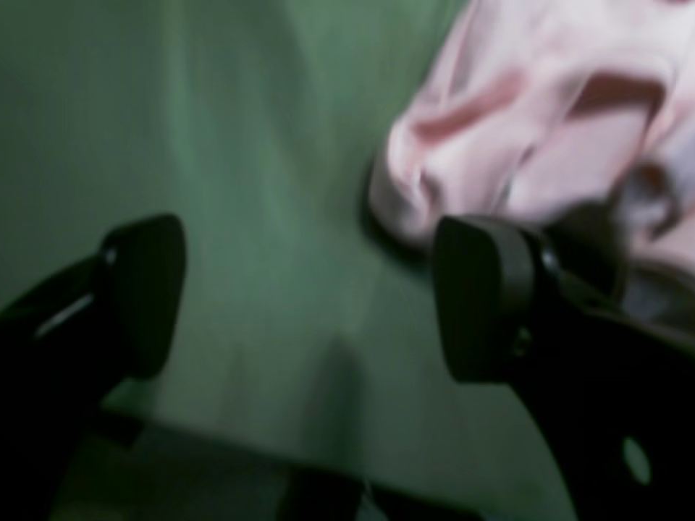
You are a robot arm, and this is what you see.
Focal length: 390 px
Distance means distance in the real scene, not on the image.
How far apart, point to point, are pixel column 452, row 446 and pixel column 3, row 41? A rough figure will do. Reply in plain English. Somewhere around 26 cm.
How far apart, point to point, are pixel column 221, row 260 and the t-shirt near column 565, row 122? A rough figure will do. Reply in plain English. Somewhere around 15 cm.
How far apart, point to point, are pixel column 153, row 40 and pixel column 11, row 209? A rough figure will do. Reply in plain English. Somewhere around 9 cm.
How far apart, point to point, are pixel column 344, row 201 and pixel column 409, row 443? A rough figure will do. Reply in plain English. Somewhere around 11 cm.
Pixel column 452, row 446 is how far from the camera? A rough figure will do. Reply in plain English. Maybe 18 cm.
